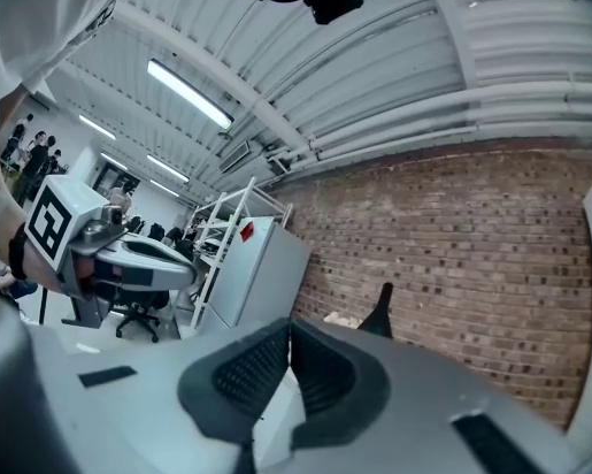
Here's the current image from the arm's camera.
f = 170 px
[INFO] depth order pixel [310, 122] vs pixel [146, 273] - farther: pixel [310, 122]
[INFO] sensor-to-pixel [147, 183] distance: 5.0 meters
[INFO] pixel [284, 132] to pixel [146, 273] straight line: 2.3 meters
